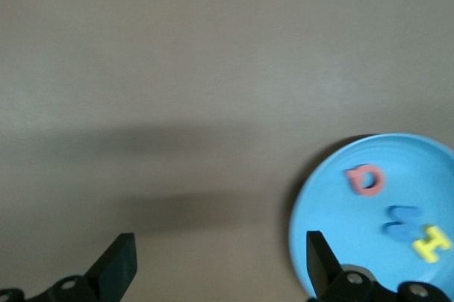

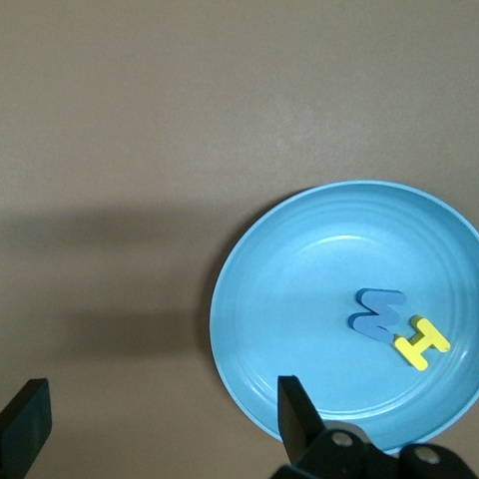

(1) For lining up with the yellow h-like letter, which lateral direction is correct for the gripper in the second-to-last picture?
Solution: right
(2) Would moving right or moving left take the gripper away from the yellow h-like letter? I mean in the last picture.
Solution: left
